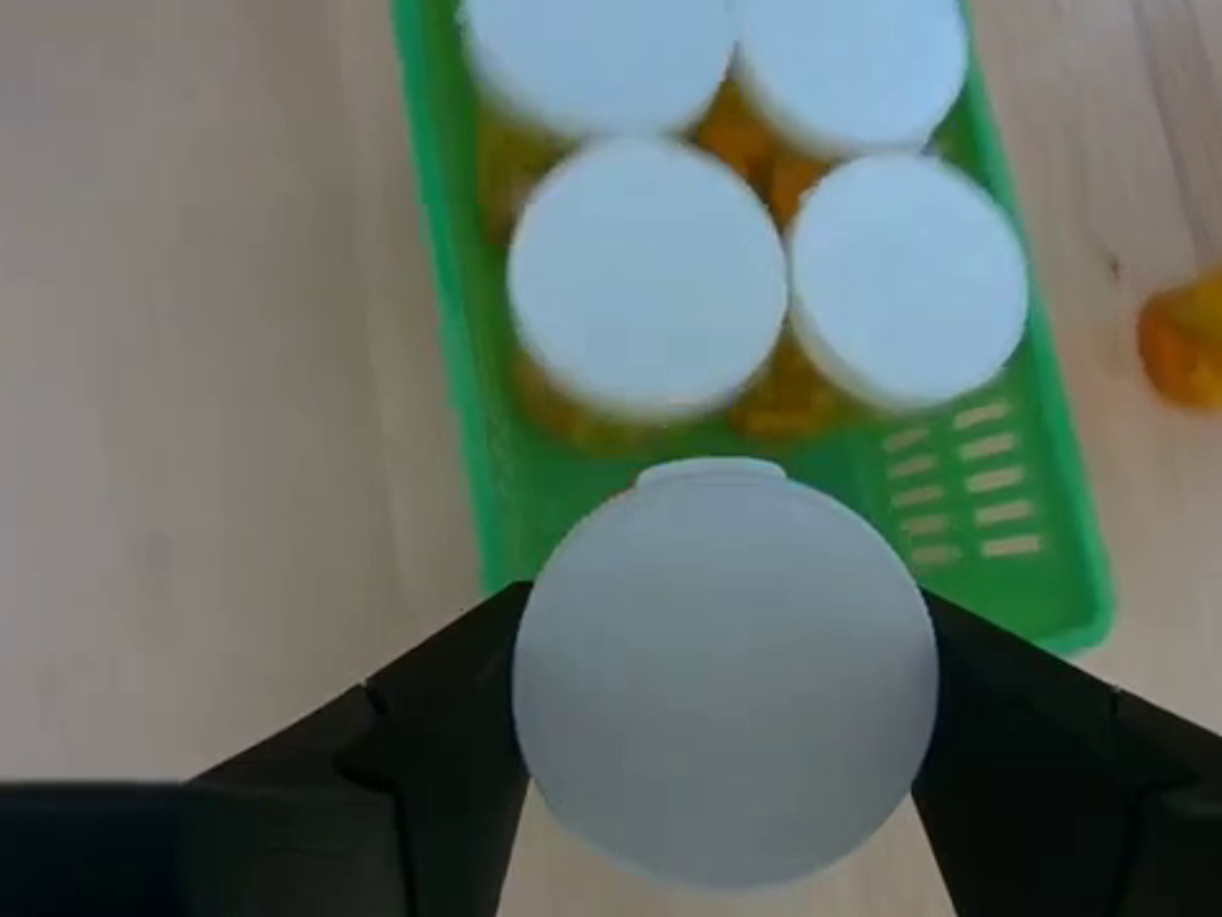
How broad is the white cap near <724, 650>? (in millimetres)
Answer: I'd say 46 millimetres.
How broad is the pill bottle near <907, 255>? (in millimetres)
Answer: I'd say 41 millimetres.
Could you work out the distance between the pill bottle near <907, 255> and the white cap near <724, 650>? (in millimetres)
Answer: About 88 millimetres, straight-line.
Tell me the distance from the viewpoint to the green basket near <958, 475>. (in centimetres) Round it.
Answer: 18 centimetres, roughly.
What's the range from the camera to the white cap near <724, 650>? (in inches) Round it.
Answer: The camera is 3 inches from the white cap near <724, 650>.
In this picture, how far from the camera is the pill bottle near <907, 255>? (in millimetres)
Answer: About 144 millimetres from the camera.
